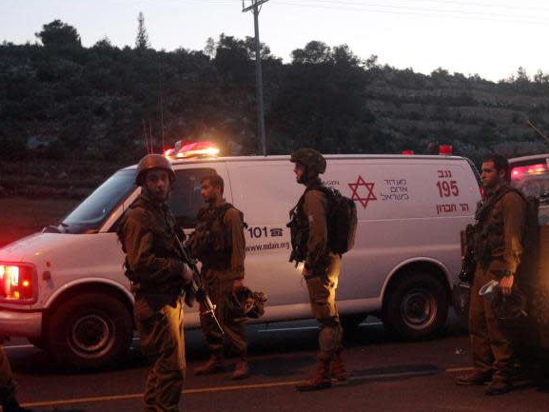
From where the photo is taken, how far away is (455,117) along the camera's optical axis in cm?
6999

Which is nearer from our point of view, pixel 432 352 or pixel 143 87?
pixel 432 352

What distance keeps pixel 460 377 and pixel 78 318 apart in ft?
12.3

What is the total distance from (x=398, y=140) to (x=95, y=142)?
20.2 m

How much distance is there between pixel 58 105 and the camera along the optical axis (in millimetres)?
54480

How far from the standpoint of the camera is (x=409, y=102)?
74.9 meters

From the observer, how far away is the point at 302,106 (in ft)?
170

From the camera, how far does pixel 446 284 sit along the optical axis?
34.5 ft

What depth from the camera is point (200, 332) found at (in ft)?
38.0

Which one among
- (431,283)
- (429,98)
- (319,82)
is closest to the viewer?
(431,283)

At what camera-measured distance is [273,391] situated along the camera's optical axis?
7760 millimetres

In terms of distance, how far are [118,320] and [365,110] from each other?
4901 cm

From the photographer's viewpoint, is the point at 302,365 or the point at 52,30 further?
the point at 52,30

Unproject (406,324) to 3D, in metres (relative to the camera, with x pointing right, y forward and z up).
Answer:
(1.54, 10.21, -1.38)

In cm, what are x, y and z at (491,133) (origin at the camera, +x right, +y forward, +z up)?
(1576, 6416, 525)

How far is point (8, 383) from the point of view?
256 inches

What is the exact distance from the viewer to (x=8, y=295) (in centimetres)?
871

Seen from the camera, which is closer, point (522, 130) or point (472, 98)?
point (522, 130)

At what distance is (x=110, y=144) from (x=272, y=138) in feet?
29.7

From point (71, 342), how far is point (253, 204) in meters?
2.41

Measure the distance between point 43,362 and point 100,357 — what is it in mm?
1068

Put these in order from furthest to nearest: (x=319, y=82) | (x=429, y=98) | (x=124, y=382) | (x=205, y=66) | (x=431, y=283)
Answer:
1. (x=429, y=98)
2. (x=205, y=66)
3. (x=319, y=82)
4. (x=431, y=283)
5. (x=124, y=382)

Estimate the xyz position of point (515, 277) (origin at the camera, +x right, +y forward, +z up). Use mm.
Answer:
(1996, 7280, -591)
